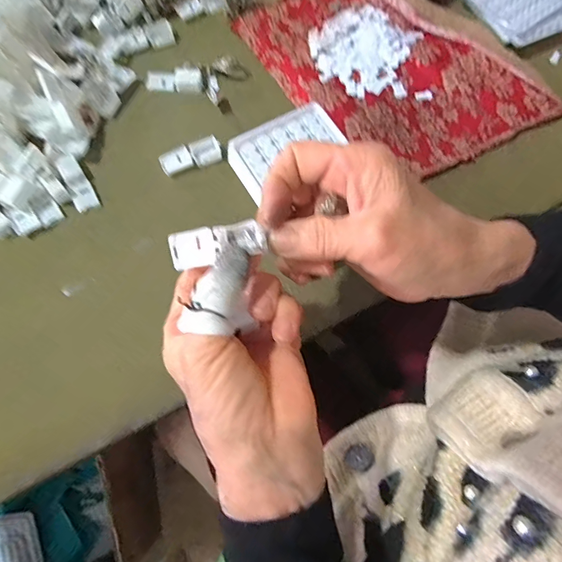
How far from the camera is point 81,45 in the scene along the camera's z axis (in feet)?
1.29

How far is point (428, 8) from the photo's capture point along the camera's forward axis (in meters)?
0.41

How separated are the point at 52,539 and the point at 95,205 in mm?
735

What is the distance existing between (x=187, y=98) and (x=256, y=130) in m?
0.10

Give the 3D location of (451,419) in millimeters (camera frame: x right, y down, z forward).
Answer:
(104, 84, 232)

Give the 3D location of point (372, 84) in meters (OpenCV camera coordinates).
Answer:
(0.093, -0.200, 0.388)

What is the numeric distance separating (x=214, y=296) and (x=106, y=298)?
178 millimetres

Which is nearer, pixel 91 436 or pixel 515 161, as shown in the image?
pixel 91 436

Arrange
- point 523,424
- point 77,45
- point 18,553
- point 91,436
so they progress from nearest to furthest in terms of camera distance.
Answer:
point 523,424, point 91,436, point 77,45, point 18,553

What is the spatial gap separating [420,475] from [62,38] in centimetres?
52.2

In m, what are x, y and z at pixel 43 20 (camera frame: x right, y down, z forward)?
(-0.241, -0.264, 0.388)

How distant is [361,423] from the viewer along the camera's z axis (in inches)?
12.77

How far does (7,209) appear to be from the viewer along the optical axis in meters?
0.33

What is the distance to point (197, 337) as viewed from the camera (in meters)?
0.18

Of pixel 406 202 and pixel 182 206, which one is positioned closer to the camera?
pixel 406 202

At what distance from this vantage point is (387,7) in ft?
1.37

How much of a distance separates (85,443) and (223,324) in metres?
0.18

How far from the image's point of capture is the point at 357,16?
41.2 centimetres

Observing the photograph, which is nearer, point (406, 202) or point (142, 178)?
point (406, 202)

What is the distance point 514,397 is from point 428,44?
1.193 feet

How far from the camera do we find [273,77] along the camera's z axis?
39.6 centimetres

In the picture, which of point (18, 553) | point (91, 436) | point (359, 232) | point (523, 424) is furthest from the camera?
point (18, 553)

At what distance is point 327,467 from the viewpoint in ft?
1.03
